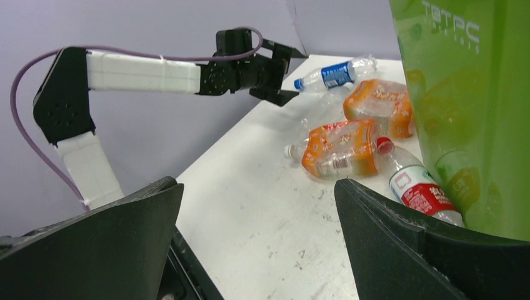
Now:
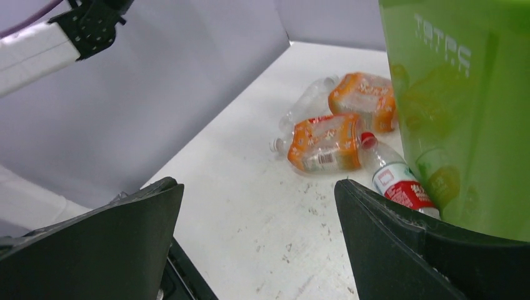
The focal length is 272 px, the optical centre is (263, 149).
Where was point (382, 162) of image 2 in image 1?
[399, 166]
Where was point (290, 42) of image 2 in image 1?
[309, 56]
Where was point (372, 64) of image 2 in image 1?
[389, 73]
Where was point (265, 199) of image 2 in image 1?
[279, 205]
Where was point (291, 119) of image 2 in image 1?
[306, 126]
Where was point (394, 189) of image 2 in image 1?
[412, 191]
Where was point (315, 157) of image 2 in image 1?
[330, 162]
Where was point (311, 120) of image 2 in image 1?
[326, 126]
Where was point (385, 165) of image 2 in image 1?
[402, 168]
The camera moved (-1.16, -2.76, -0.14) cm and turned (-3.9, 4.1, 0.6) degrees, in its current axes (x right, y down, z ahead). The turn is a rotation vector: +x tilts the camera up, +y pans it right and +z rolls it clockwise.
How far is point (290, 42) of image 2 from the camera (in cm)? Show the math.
Match in image 1: (309, 56)
Lens distortion: small
With the camera's turn undone = (309, 56) rotated by (3.9, -4.1, -0.6) degrees = (289, 35)
Shift in y = 35 - 42 = -7 px, too small to triangulate
Estimated depth ≈ 98.6 cm
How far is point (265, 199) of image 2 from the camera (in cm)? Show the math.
Match in image 1: (279, 205)
Lens distortion: small
With the camera's turn undone = (279, 205) rotated by (3.9, -4.1, -0.6) degrees = (260, 186)
Shift in y = 186 - 199 = -13 px
Pixels from centre = 186 - 149 = 37 px
Depth = (focal length × move down - pixels from centre × move ahead) / shift = (272 × (-2.76) - 37 × (-0.14)) / (-13) = (-750.72 - (-5.18)) / (-13) = -745.54 / (-13) = 57.3 cm
